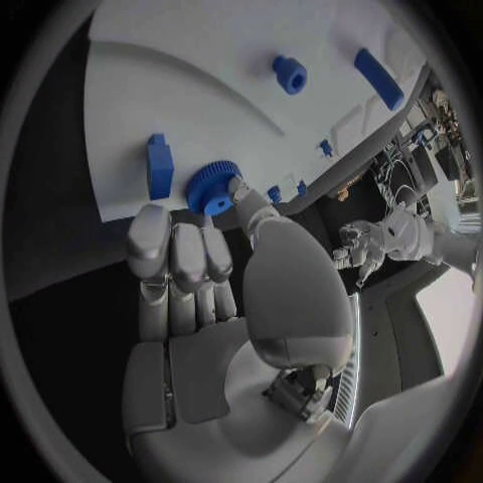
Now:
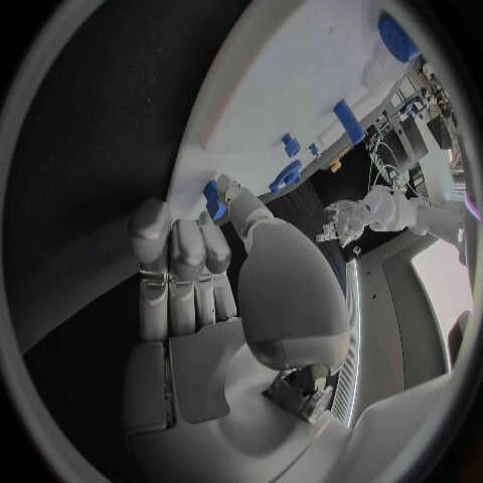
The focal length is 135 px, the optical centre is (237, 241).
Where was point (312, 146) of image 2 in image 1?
[324, 143]
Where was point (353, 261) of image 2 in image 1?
[356, 294]
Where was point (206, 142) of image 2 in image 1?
moved
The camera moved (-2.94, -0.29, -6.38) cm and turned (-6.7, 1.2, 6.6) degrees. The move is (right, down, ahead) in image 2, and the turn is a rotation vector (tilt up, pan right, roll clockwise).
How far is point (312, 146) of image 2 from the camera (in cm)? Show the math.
Same point in image 1: (324, 143)
Lens distortion: too large to triangulate
Depth: about 19.8 cm
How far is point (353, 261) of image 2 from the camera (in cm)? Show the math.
Same point in image 1: (356, 294)
Lens distortion: too large to triangulate
Depth: about 236.7 cm
